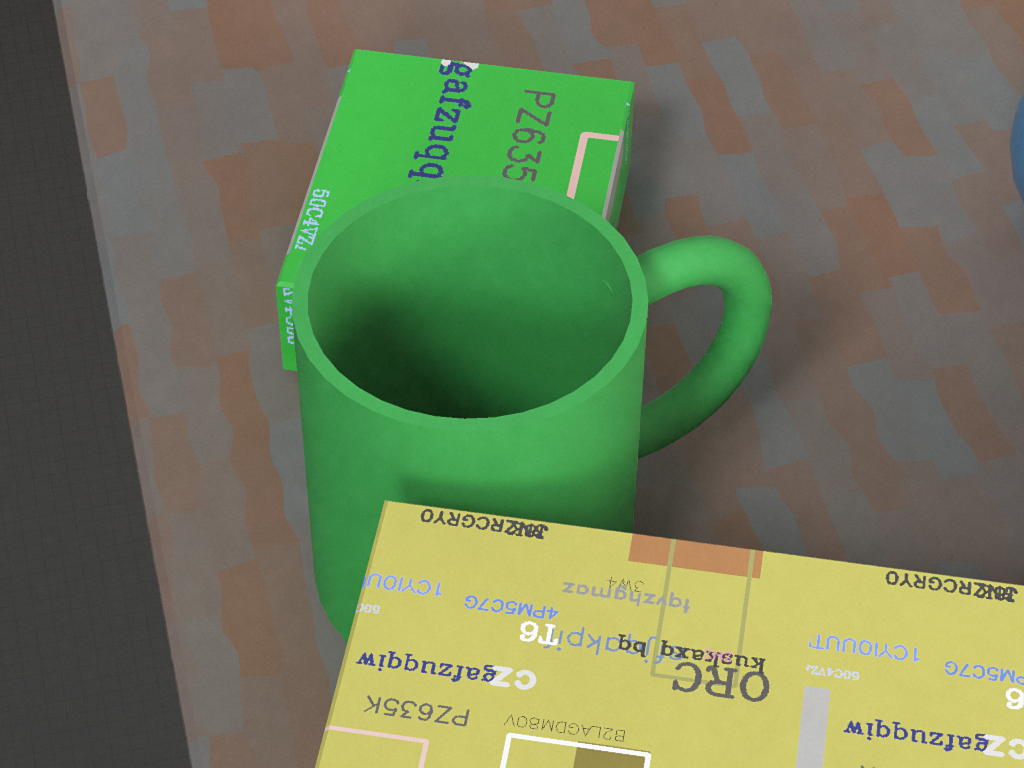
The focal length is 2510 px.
<question>Does point (436,514) appear deeper in the image than the mug at (490,344)? Answer yes or no.</question>
<answer>no</answer>
<question>Does point (42,642) appear deeper in the image than point (431,615)? Answer yes or no.</question>
<answer>yes</answer>
<question>Does point (405,384) appear deeper in the image than point (433,605)? Answer yes or no.</question>
<answer>yes</answer>
<question>For this image, determine the depth of point (742,694). Report lengths in cm. A rough figure will do. Digits only.</question>
<answer>43</answer>
<question>What's the distance from my viewpoint to point (1012,710)? Report lengths in cm. A rough figure will do. Digits only.</question>
<answer>42</answer>
<question>Kindly provide the distance between point (436,514) and the mug at (490,344). Report lengths in cm. A rough figure will do. Digits only.</question>
<answer>9</answer>
<question>Based on this photo, what's the distance between point (431,615) and point (1012,710)? Report lengths in cm. A rough figure will do. Digits only.</question>
<answer>10</answer>
<question>Now find how far point (42,642) is from point (742,694). Report lengths in cm. A rough figure will do. Digits only.</question>
<answer>125</answer>
